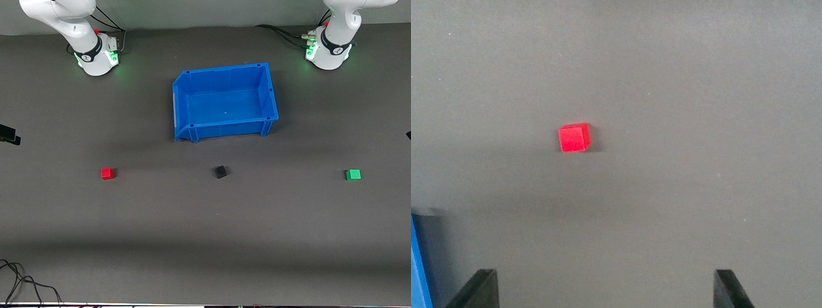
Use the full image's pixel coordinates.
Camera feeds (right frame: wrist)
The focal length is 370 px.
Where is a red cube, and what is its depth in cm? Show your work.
Position in the image: (574, 138)
Edge pixels: (573, 124), (576, 152)
Apparent size = sqrt((576 - 573)^2 + (152 - 124)^2) = 28 px
Real size: about 4.1 cm
Depth = focal length * real size / apparent size = 370 * 4.1 / 28 = 54.2 cm
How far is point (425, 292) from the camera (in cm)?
62.6
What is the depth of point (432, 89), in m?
0.568
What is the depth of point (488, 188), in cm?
60.3
